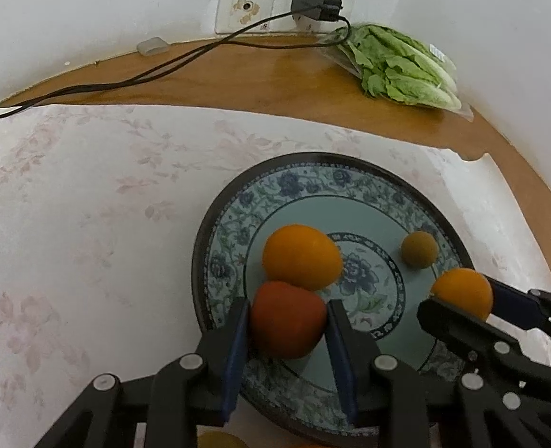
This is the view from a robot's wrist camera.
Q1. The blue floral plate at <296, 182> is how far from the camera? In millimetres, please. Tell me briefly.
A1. The blue floral plate at <296, 182> has a depth from the camera of 184 millimetres.

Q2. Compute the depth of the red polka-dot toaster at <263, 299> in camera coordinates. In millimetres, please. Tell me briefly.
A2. I don't see the red polka-dot toaster anywhere in the frame.

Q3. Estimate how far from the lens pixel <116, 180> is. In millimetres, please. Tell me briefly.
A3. The camera is separated from pixel <116, 180> by 168 millimetres.

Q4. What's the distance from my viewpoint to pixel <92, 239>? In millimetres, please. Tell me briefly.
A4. The z-distance from the camera to pixel <92, 239> is 141 millimetres.

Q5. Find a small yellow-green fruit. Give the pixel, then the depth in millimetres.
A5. <419, 249>, 161 millimetres

